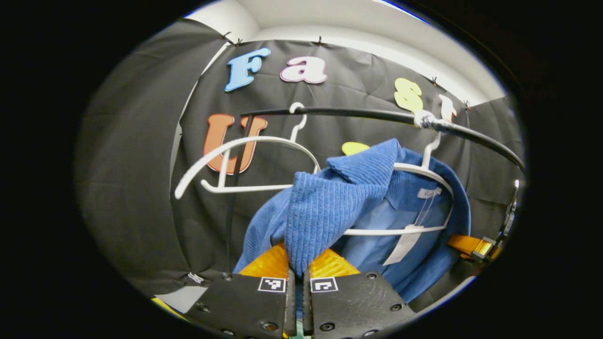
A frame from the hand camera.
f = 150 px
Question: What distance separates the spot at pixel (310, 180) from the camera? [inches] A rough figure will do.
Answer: 4 inches

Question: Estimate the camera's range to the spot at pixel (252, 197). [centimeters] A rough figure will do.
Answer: 57 centimeters

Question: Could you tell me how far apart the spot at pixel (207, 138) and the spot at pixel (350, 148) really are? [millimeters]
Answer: 605 millimeters

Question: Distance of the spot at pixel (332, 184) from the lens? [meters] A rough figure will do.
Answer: 0.10 meters

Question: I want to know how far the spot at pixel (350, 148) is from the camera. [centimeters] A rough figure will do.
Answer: 52 centimeters

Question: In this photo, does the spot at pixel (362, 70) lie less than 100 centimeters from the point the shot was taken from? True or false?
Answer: true

